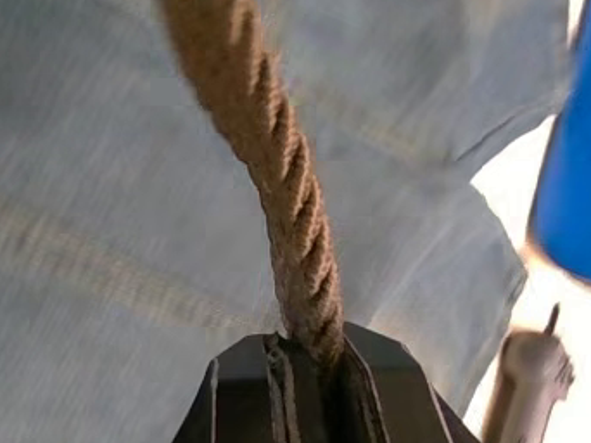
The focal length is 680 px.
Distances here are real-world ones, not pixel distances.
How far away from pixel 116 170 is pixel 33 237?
0.099 feet

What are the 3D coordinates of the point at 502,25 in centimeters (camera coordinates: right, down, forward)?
(11.0, -10.4, 38.3)

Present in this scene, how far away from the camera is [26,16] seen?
160 millimetres

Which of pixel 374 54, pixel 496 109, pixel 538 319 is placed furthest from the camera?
pixel 538 319

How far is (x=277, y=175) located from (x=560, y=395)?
48.6 cm

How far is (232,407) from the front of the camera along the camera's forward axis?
0.223ft

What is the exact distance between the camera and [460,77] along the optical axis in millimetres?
350

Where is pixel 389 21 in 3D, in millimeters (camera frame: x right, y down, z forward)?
(38, -82, 293)

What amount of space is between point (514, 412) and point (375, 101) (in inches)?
11.71

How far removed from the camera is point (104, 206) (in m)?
0.19

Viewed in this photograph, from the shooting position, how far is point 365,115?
285 mm

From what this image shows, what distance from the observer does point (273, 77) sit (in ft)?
0.27

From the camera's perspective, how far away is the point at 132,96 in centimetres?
18.7

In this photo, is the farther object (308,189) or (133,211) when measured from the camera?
(133,211)

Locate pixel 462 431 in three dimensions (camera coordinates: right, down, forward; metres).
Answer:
(0.017, 0.021, 0.068)

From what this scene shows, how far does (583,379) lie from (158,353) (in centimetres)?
44.5

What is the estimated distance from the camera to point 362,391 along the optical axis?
0.07m

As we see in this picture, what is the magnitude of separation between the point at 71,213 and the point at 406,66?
0.591 ft

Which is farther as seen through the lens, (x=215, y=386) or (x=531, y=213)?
(x=531, y=213)

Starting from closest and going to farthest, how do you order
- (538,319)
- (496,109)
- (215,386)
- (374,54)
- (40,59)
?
(215,386), (40,59), (374,54), (496,109), (538,319)

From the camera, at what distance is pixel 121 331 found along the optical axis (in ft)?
0.65

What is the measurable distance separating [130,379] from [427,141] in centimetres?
18.7
